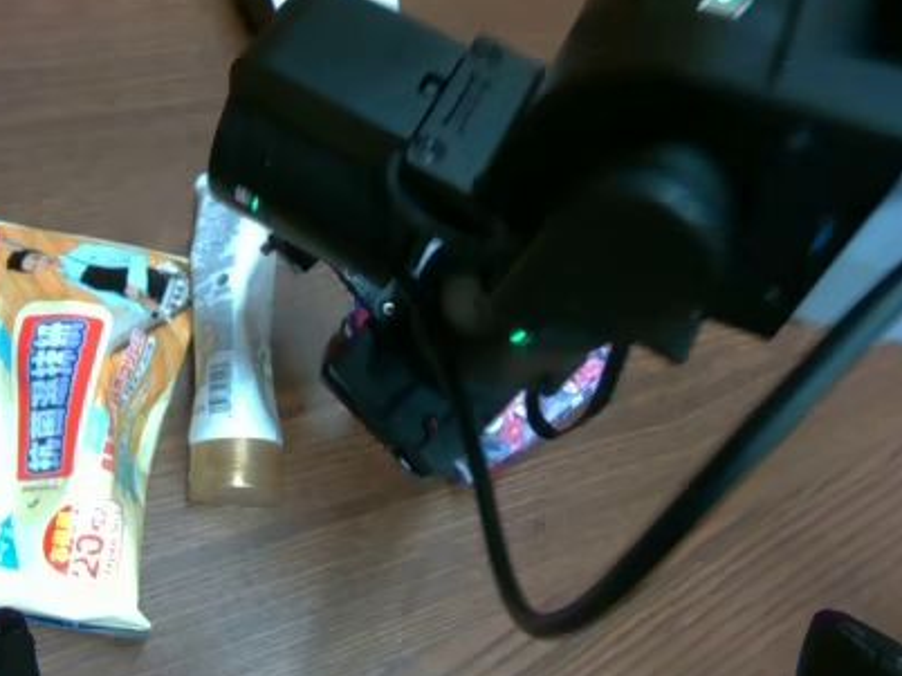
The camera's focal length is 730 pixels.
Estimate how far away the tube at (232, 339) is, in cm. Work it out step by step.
Real size ≈ 3.8 cm
Opposite edges: (195, 339), (269, 339)
Size in pixels = 269 - 195 = 74 px
Depth = focal length × real size / size in pixels = 730 × 3.8 / 74 = 37.5 cm
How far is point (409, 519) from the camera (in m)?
0.42
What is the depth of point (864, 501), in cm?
51.4
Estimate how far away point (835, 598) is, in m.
0.48
